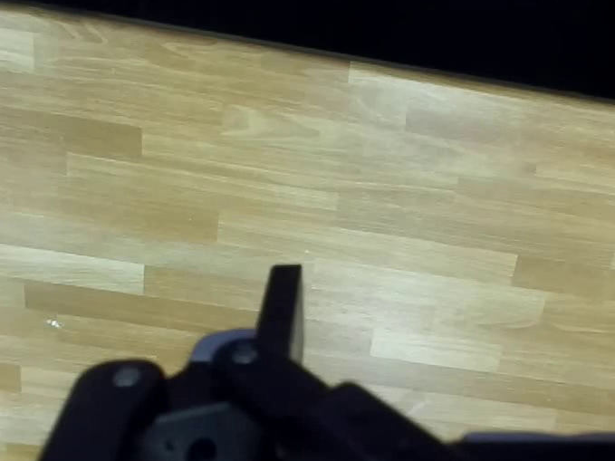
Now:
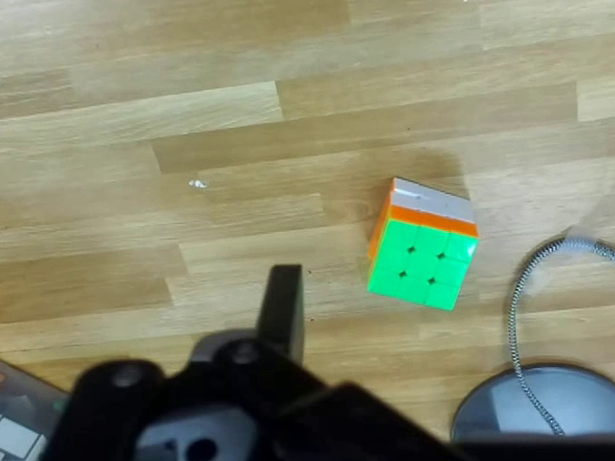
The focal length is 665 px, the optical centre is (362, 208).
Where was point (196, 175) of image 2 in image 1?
[54, 316]
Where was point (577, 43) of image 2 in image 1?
[382, 302]
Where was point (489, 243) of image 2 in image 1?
hidden
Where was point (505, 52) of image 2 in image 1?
[328, 294]
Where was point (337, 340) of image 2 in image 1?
out of view
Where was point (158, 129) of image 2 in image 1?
[33, 273]
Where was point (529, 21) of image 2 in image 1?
[351, 278]
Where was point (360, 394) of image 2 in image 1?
on the gripper
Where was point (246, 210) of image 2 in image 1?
[89, 354]
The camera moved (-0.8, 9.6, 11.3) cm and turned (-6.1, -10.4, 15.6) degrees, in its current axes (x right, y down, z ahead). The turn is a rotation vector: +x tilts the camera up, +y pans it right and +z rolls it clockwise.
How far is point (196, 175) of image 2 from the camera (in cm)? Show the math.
In image 1: (54, 316)
Lens distortion: small
Corrected for the turn = (54, 316) rotated by (6.1, 10.4, -15.6) degrees = (220, 298)
Shift in y = 298 - 175 = 123 px
Pixels from centre = 298 - 208 = 90 px
Depth = (focal length × move down - pixels from centre × move ahead) / shift = (665 × 9.6 - 90 × 11.3) / 123 = (6384 - 1017) / 123 = 5367 / 123 = 43.6 cm
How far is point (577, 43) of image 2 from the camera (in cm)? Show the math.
In image 1: (382, 302)
Lens distortion: small
Corrected for the turn = (382, 302) rotated by (6.1, 10.4, -15.6) degrees = (518, 207)
Shift in y = 207 - 43 = 164 px
Pixels from centre = 207 - 208 = -1 px
Depth = (focal length × move down - pixels from centre × move ahead) / shift = (665 × 9.6 - (-1) × 11.3) / 164 = (6384 - (-11.3)) / 164 = 6395.3 / 164 = 39.0 cm
